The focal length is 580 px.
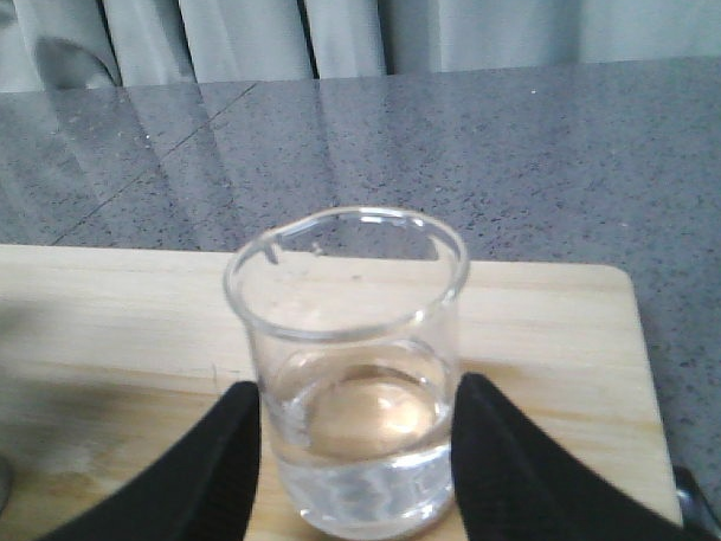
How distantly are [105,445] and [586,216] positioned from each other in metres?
0.22

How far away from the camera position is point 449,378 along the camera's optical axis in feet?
0.40

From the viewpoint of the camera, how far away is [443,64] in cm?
48.5

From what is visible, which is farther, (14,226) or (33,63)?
(33,63)

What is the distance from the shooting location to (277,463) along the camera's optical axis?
0.13m

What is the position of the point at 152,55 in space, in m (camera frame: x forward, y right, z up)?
(0.549, -0.197, 0.204)

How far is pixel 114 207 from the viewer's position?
0.34m

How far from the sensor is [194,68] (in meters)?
0.55

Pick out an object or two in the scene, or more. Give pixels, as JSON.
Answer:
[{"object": "beaker", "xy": [349, 393]}]

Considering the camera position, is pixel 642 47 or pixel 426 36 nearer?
pixel 642 47

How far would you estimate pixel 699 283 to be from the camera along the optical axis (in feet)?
0.71

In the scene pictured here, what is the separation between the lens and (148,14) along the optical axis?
1.717ft

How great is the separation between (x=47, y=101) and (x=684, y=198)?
1.822 ft

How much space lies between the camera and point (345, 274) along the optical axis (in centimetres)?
12.8

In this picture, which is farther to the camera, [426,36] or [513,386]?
[426,36]

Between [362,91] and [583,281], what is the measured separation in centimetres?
31.7

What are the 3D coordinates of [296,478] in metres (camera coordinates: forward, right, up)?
(0.125, -0.014, -0.044)

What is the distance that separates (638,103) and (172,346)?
328 millimetres
